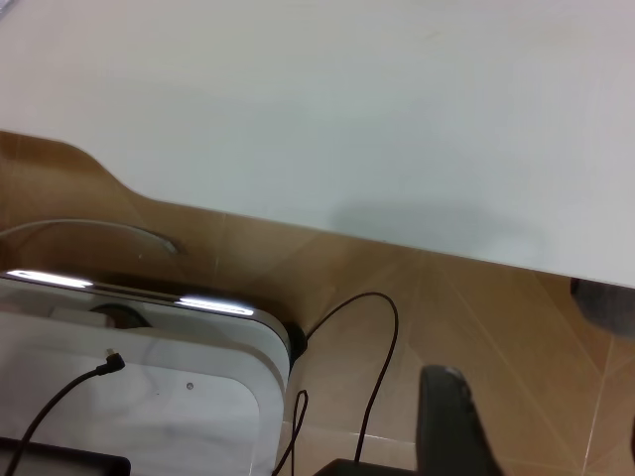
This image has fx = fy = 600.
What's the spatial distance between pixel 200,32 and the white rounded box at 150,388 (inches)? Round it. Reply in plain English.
It comes to 22 in.
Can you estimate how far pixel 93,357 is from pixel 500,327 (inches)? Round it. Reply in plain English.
About 35 in, straight-line.
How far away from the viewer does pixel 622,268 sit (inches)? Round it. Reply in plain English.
Close to 16 in.
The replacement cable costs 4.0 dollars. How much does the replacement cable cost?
4.0 dollars
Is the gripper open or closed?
It's not clear from this photo whether the gripper is open or closed.
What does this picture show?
It shows the edge of a white table above a brown floor, with a white rounded case, black cables and a blurry dark object below.
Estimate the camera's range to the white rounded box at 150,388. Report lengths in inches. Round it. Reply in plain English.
About 32 in.
